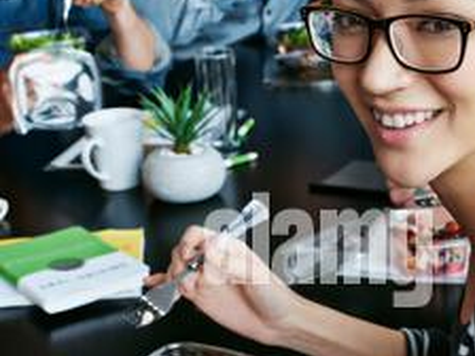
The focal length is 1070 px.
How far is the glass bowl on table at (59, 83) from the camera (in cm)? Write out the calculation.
Endpoints: (53, 31), (53, 130)
Physical span ≈ 17.9 cm
Apparent span = 130 - 31 = 99 px
Depth = focal length · physical span / apparent span = 1070 · 17.9 / 99 = 193.5 cm
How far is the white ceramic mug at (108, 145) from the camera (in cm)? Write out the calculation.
Endpoints: (112, 108), (112, 192)
Physical span ≈ 13.7 cm
Apparent span = 192 - 108 = 84 px
Depth = focal length · physical span / apparent span = 1070 · 13.7 / 84 = 174.5 cm
